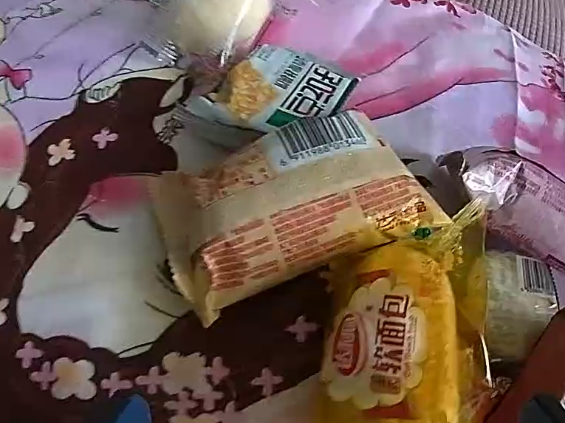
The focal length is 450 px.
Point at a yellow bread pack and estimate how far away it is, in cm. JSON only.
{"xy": [390, 359], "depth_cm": 13.3}
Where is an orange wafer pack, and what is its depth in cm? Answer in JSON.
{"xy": [288, 218], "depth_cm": 15.0}
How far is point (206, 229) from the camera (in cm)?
14.6
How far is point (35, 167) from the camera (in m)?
0.165
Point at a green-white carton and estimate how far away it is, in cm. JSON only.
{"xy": [288, 93], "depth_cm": 18.9}
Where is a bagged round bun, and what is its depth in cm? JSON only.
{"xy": [221, 4], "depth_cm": 18.2}
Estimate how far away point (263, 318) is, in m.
0.169
